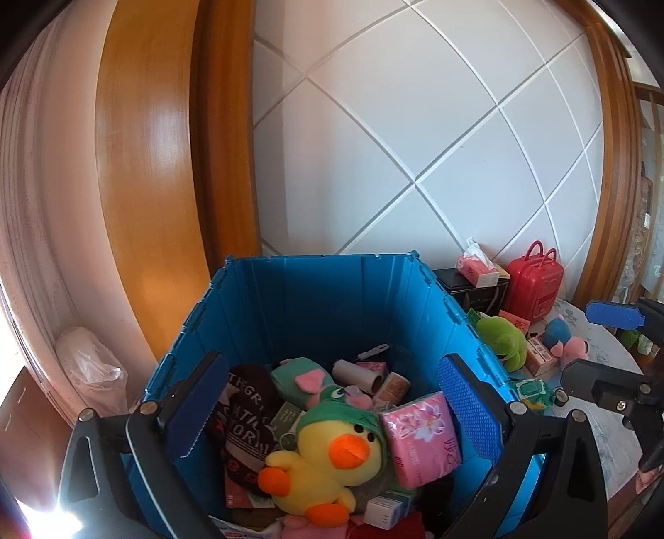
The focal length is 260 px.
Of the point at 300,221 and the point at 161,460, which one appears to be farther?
the point at 300,221

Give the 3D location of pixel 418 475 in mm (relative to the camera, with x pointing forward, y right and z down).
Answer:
(232, 107, 239)

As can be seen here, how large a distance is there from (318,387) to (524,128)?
100.0cm

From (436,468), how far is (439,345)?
0.645 feet

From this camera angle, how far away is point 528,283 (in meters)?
0.64

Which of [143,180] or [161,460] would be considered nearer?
[161,460]

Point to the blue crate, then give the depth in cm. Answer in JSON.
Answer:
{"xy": [316, 299], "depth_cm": 57.3}

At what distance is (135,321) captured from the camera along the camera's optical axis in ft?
2.62

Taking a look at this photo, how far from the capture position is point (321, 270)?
54.7cm

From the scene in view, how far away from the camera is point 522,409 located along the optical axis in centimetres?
6.1

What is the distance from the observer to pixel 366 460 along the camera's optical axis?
236mm

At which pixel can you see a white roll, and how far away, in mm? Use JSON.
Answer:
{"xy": [355, 371], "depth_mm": 499}

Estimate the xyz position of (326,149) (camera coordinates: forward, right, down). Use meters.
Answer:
(0.601, -0.012, -0.343)

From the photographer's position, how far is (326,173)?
2.077 ft

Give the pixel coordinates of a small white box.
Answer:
(386,508)

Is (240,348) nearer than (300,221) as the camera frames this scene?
Yes

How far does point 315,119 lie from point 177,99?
34.9 centimetres

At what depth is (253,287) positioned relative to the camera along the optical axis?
552 mm

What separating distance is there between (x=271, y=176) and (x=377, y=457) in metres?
0.65

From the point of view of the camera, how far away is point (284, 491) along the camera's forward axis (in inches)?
8.56

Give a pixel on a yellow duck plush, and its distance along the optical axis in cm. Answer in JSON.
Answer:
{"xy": [328, 456], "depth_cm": 23.7}

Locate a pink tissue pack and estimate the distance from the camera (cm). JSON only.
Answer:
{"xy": [421, 440], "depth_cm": 25.4}
